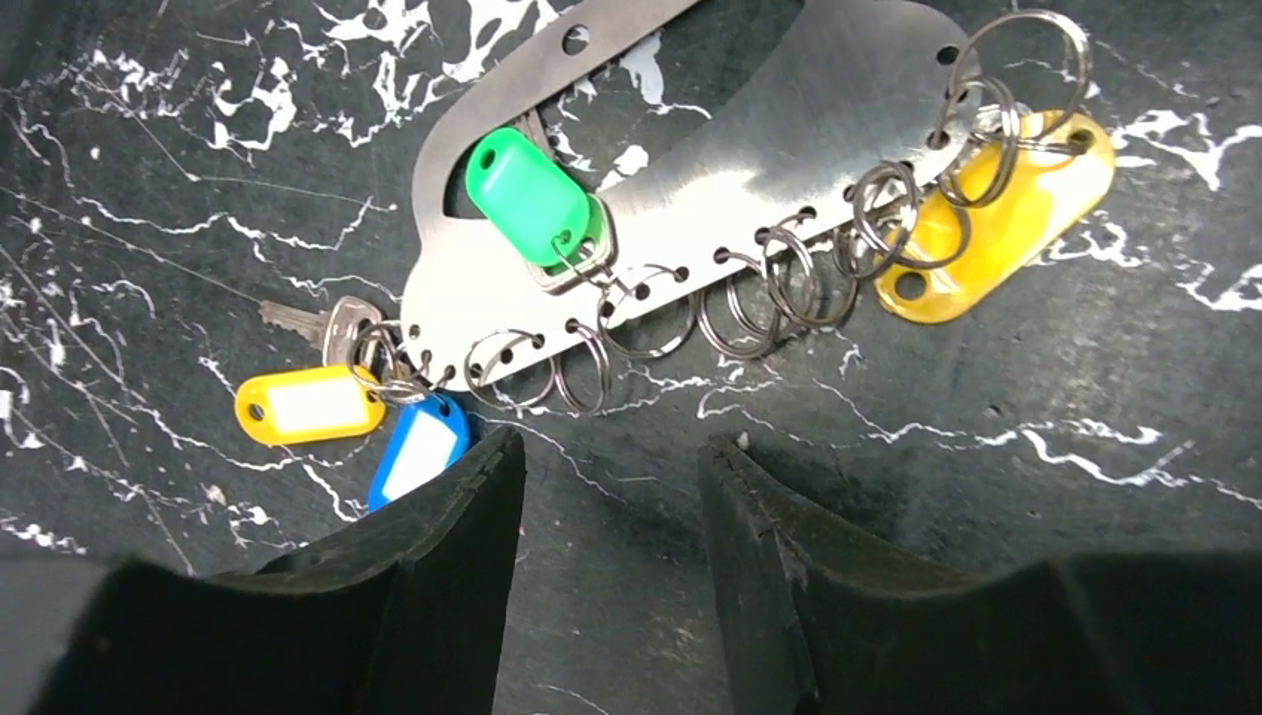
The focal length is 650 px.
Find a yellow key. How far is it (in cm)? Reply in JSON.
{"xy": [299, 405], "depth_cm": 19.5}
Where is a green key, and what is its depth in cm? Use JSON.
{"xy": [523, 192], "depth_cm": 15.8}
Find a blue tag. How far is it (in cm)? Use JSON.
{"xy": [427, 446], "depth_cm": 17.9}
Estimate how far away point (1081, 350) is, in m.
0.12
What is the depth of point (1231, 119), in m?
0.11
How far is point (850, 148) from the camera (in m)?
0.14
